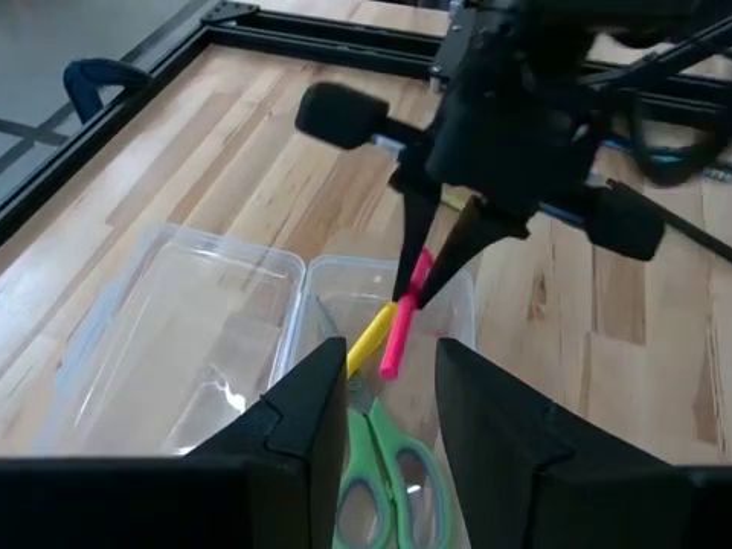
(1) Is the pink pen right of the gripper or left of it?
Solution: right
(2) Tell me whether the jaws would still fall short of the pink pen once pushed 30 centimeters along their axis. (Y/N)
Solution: N.
